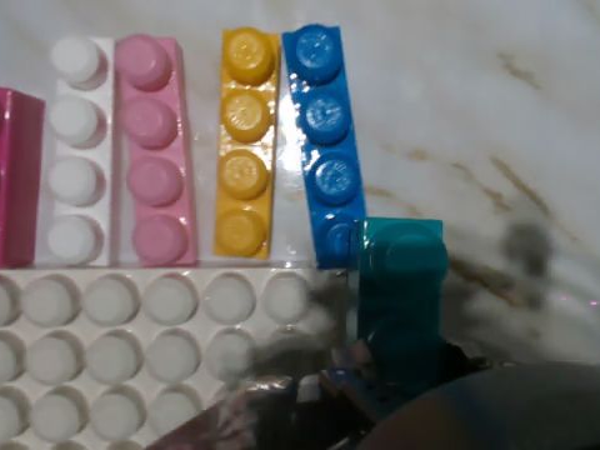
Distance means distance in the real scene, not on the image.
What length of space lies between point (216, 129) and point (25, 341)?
159mm

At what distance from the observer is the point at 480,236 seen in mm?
339

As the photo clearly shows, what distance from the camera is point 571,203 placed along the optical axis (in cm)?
33.9

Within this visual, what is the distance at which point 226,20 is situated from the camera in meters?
0.333

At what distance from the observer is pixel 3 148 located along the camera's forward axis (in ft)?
0.973

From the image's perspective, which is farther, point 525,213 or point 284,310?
point 525,213

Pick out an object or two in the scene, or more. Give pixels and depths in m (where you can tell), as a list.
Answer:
- blue brick (323, 143): 0.290 m
- pale pink brick (153, 153): 0.314 m
- yellow brick (244, 141): 0.309 m
- teal brick (399, 294)
- baseplate (84, 363): 0.312 m

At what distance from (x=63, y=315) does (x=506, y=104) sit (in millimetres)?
277

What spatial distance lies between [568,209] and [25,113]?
316 millimetres

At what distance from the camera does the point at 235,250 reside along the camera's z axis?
30.2 centimetres

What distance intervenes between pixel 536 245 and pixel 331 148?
0.143 m

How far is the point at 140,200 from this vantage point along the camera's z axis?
302 millimetres

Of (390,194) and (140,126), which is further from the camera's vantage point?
(390,194)

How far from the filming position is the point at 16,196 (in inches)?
12.21

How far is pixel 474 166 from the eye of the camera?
337 millimetres

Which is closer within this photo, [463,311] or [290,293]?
[290,293]

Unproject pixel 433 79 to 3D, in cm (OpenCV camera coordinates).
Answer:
(7.9, -8.6, 33.5)

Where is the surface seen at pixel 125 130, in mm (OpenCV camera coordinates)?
(-91, -49, 299)
